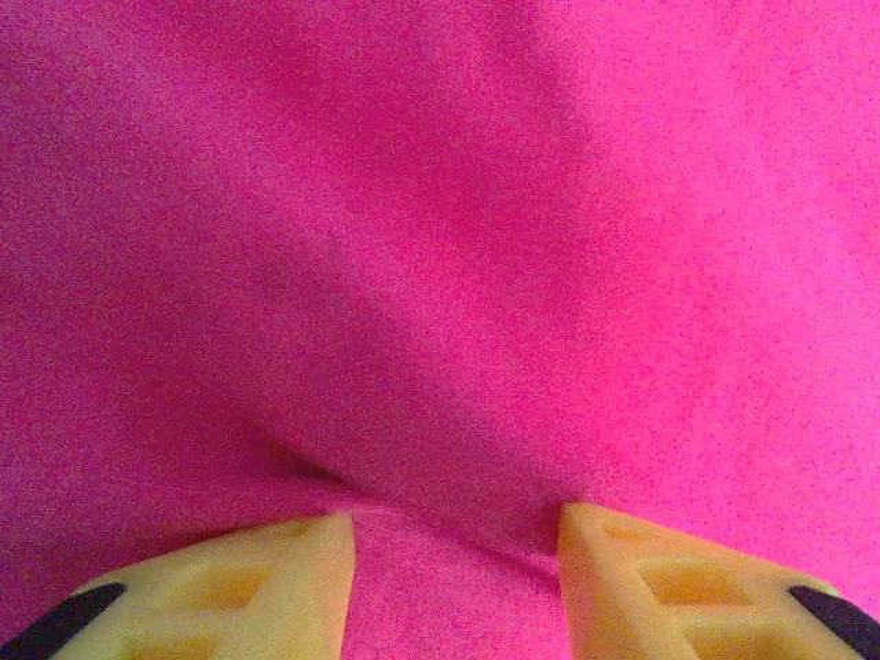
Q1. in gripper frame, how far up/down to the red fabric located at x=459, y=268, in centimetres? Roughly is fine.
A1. 5 cm up

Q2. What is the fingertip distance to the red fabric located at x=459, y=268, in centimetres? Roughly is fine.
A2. 5 cm

